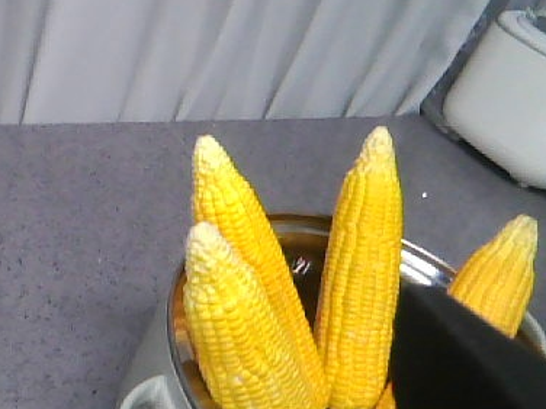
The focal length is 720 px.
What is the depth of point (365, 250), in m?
0.45
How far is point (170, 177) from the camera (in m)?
0.73
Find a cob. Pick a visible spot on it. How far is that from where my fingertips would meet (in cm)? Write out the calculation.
Where the fingertips would meet: at (187, 340), depth ≈ 12.0 cm
Cob: at (247, 361), depth ≈ 33.5 cm
Forward = object depth − fingertip depth = 33.5 − 12.0 = 21.5 cm
Right of the fingertips ≈ 2.8 cm
Down from the fingertips ≈ 6.3 cm
Straight-line distance = √(forward² + right² + down²) = √(21.5² + 2.8² + 6.3²) = 22.6 cm
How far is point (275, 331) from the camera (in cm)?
34.5
